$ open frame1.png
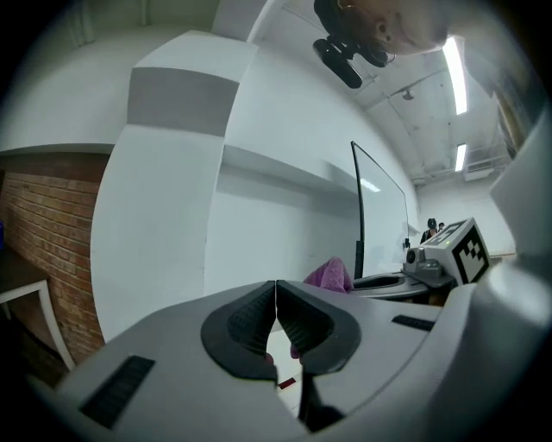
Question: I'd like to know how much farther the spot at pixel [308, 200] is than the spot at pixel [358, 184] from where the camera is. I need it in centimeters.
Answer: 20.5

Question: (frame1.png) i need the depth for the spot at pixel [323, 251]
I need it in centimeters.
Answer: 82.5

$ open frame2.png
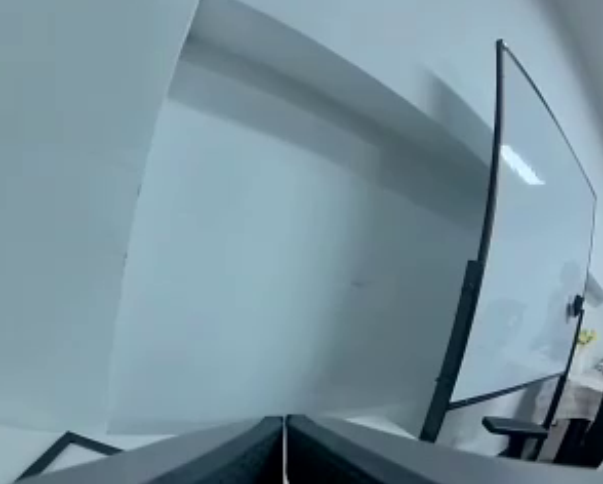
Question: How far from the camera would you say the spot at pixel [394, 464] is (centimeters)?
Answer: 6.4

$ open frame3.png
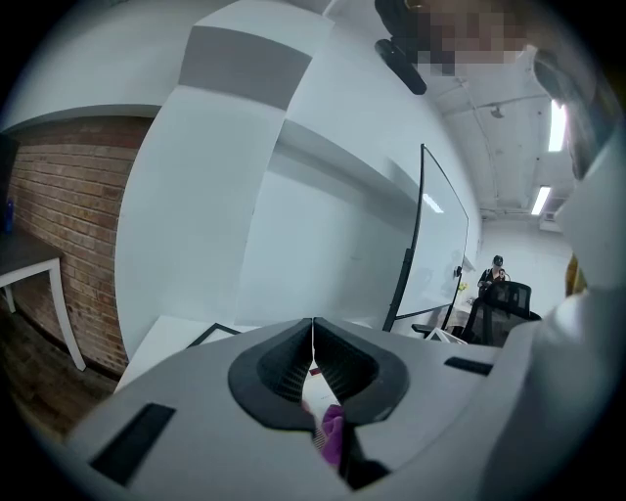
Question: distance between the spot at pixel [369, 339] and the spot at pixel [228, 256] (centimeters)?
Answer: 40.8

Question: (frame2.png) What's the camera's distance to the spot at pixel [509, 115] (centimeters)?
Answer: 65.7

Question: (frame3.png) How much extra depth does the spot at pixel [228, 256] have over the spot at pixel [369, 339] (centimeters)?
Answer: 31.0

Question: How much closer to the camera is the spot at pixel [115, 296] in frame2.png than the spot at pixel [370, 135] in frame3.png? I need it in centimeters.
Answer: 22.3

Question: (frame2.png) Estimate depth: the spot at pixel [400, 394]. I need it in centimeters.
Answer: 98.8

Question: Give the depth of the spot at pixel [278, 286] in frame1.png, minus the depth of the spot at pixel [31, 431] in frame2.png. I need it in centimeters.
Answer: -18.7

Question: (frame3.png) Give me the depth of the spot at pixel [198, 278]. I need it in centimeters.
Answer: 34.9

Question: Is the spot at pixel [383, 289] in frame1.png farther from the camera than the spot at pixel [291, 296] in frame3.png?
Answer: Nope.

